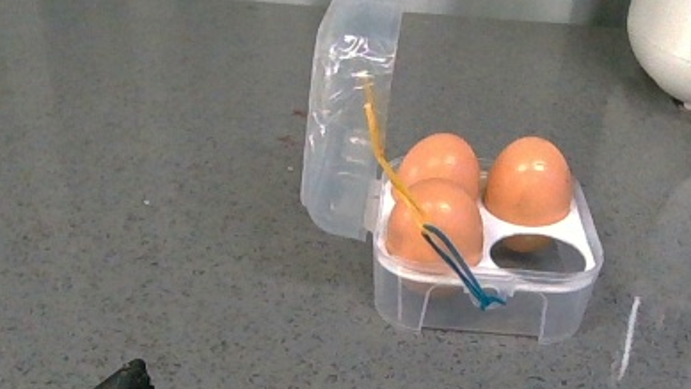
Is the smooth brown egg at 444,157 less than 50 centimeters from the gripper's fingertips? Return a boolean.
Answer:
True
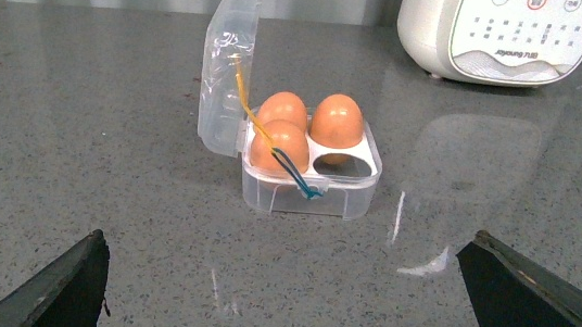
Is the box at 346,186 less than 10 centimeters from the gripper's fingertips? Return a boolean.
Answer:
False
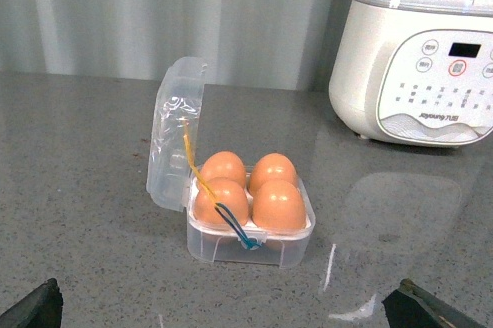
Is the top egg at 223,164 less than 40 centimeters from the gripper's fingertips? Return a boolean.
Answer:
True
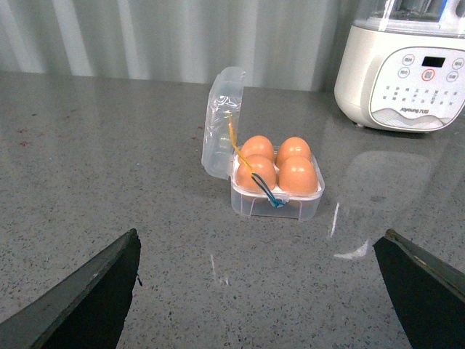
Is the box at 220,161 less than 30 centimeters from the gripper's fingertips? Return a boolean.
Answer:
True
